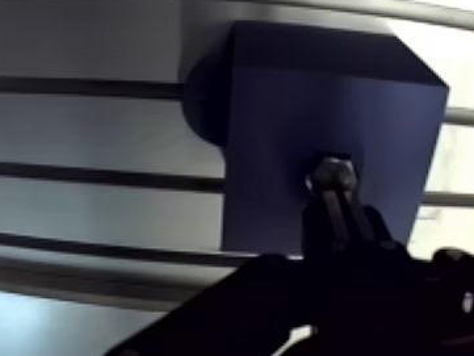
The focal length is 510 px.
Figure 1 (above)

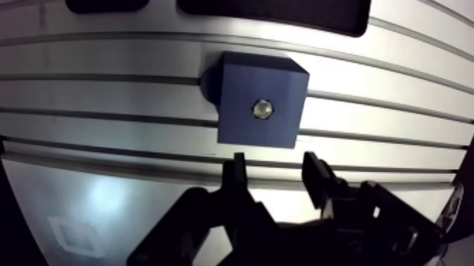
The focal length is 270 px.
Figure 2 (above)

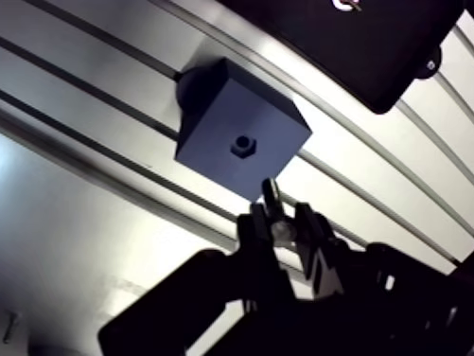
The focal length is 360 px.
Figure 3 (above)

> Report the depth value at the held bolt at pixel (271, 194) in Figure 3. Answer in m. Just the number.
0.189
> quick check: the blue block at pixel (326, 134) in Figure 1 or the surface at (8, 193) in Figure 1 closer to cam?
blue block at pixel (326, 134) in Figure 1
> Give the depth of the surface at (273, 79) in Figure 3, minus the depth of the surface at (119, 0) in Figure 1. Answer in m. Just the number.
0.097
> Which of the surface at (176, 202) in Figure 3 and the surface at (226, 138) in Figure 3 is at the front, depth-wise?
surface at (226, 138) in Figure 3
